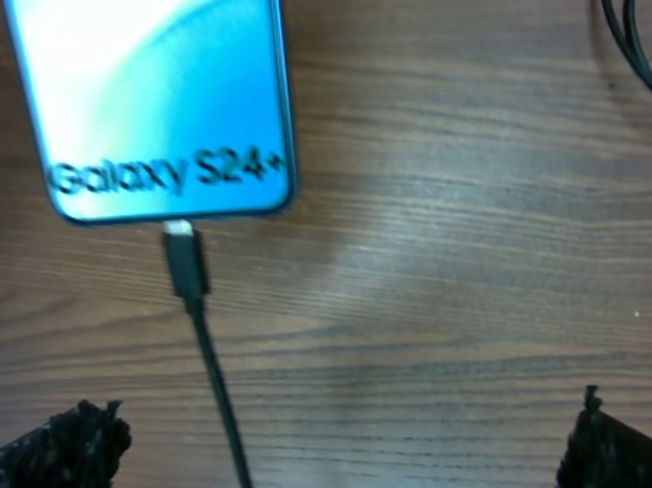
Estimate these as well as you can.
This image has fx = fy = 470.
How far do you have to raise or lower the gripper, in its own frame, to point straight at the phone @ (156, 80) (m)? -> Go 0.063m up.
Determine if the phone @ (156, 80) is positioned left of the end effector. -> yes
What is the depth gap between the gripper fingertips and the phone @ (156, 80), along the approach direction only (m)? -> About 0.060m, forward only.
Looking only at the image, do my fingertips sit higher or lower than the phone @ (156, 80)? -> In the image, the fingertips appear lower than the phone @ (156, 80).
